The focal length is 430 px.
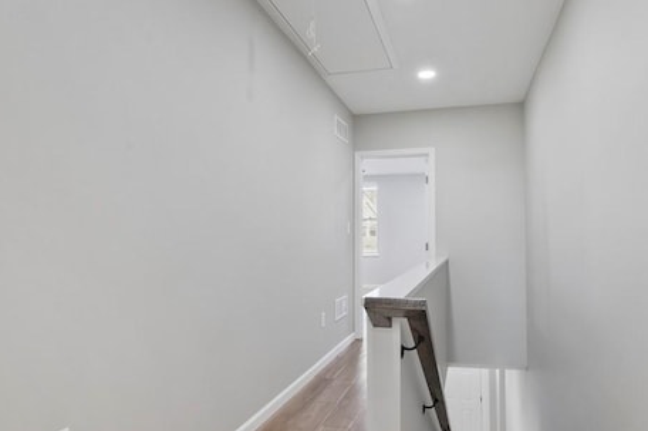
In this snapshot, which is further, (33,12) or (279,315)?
(279,315)

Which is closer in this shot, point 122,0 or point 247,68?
point 122,0

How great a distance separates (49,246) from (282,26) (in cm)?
216

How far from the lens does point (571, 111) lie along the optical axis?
243 centimetres

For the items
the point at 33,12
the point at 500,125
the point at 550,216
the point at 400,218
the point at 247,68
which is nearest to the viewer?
the point at 33,12

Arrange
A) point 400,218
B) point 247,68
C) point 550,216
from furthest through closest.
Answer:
1. point 400,218
2. point 550,216
3. point 247,68

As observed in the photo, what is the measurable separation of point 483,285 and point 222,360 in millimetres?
3253

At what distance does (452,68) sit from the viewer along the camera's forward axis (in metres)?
3.67

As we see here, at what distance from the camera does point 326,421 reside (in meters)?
2.57

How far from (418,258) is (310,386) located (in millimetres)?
6207

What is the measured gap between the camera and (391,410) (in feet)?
4.62

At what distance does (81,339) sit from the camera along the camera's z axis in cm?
145

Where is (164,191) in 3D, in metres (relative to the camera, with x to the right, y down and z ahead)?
(-0.66, -0.09, 1.85)

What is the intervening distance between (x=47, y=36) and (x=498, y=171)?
418cm

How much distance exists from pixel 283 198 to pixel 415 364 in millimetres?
1561

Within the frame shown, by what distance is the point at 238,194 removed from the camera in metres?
2.41

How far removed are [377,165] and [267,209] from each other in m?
5.67

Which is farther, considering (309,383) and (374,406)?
(309,383)

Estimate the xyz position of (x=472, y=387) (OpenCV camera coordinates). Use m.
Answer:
(2.47, 2.86, 6.72)

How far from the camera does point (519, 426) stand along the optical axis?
4199mm

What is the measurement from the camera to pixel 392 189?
9265 mm

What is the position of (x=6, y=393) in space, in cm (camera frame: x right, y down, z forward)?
(-87, 49, 122)

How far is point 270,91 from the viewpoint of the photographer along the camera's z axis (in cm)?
285
